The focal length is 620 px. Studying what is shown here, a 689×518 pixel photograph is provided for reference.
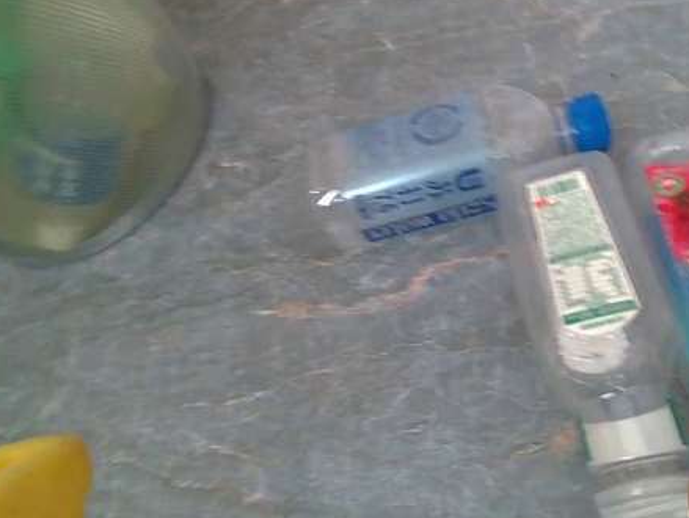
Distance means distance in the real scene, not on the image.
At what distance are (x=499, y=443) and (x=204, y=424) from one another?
0.163 meters

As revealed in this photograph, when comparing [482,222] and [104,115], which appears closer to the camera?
[482,222]

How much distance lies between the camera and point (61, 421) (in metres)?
0.386

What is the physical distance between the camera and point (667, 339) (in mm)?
239

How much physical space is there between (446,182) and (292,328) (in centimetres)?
12.4

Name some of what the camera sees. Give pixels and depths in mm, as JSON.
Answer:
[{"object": "white-cap bottle", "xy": [589, 291], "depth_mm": 246}, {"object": "blue-label bottle", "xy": [432, 171], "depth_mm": 306}]

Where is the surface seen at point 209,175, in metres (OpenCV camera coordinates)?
(-0.094, -0.059, 0.438)

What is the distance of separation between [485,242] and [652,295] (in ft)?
0.358

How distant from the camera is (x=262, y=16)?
19.71 inches

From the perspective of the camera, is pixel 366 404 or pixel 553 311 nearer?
pixel 553 311

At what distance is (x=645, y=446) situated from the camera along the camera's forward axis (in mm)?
229

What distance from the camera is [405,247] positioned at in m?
0.355

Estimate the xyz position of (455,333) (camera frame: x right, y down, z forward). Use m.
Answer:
(0.059, 0.039, 0.321)

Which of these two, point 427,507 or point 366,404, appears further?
point 366,404

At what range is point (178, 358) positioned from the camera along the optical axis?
377 millimetres

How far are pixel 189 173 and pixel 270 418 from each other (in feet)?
0.643

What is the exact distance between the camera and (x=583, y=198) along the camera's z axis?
10.42 inches

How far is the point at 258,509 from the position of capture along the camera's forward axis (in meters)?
0.318
